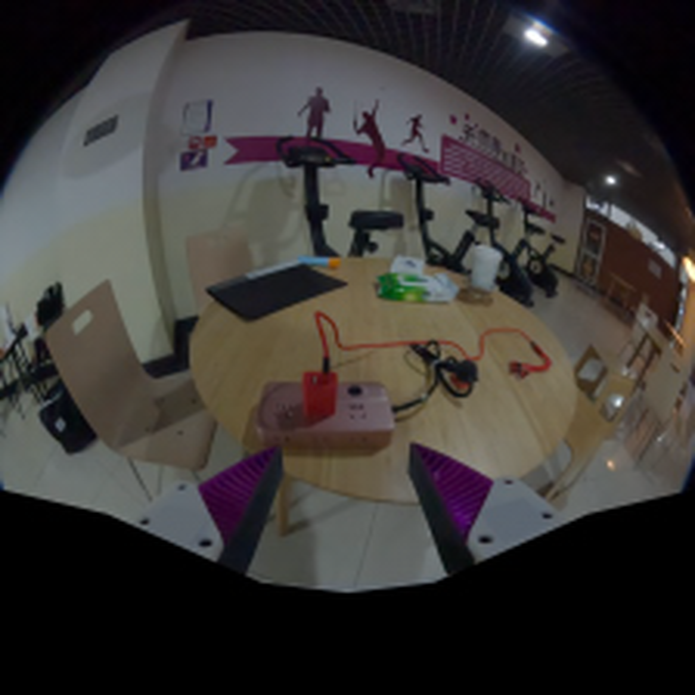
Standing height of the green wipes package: 43 mm
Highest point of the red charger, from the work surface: 82 mm
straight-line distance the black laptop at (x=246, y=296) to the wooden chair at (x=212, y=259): 840 mm
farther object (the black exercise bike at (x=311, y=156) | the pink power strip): The black exercise bike
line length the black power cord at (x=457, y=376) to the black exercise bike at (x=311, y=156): 1634 mm
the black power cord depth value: 400 mm
